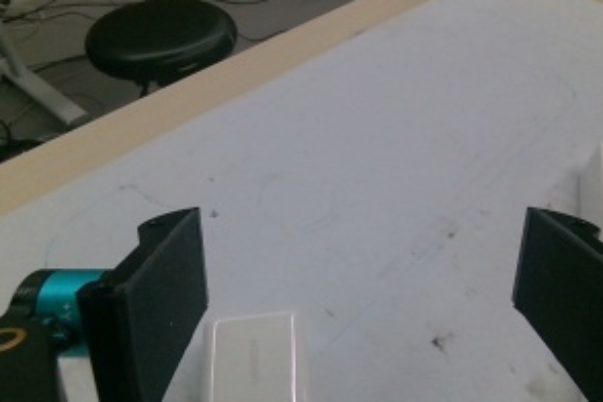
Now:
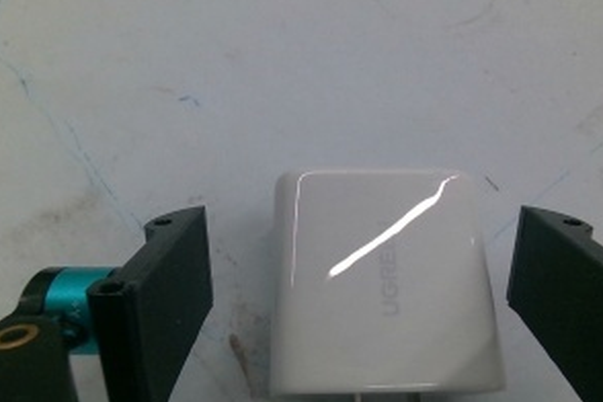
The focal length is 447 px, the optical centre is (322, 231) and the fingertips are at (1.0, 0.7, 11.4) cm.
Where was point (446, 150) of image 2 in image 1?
[303, 297]
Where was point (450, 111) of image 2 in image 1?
[307, 275]
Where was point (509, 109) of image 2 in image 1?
[340, 269]
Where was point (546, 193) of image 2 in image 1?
[361, 315]
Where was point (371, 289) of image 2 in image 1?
[247, 372]
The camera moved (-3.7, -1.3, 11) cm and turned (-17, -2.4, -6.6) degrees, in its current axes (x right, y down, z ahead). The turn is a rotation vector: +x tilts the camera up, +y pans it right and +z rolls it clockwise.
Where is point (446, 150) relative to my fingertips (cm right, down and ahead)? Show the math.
Match in image 1: (303, 297)
Lens distortion: small
Without the rotation = (303, 297) rotated by (17, 2.4, 6.6) degrees = (322, 162)
Parallax in x = 322 - 446 = -124 px
Pixels from centre = 322 - 322 = 0 px
Depth = (focal length · move right - pixels from centre · move ahead) / parallax = (447 · (-3.7) - 0 · 11) / (-124) = (-1653.9 - 0) / (-124) = -1653.9 / (-124) = 13.3 cm
Right of the camera = (x - centre x) · depth / focal length = (446 - 322) · 13.3 / 447 = 3.7 cm
Down from the camera = (y - centre y) · depth / focal length = (150 - 231) · 13.3 / 447 = -2.4 cm
Offset = (right, down, depth) - fingertips = (3.7, -2.4, 13.3) - (1.0, 0.7, 11.4) = (2.7, -3.1, 1.9) cm
Between the fingers? no
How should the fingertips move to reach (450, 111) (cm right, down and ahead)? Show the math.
Match in image 1: (307, 275)
Lens distortion: small
Without the rotation = (307, 275) rotated by (17, 2.4, 6.6) degrees = (328, 140)
Parallax in x = 328 - 450 = -122 px
Pixels from centre = 328 - 322 = 6 px
Depth = (focal length · move right - pixels from centre · move ahead) / parallax = (447 · (-3.7) - 6 · 11) / (-122) = (-1653.9 - 66) / (-122) = -1719.9 / (-122) = 14.1 cm
Right of the camera = (x - centre x) · depth / focal length = (450 - 322) · 14.1 / 447 = 4.0 cm
Down from the camera = (y - centre y) · depth / focal length = (111 - 231) · 14.1 / 447 = -3.8 cm
Offset = (right, down, depth) - fingertips = (4.0, -3.8, 14.1) - (1.0, 0.7, 11.4) = (3.0, -4.5, 2.7) cm
Between the fingers? no
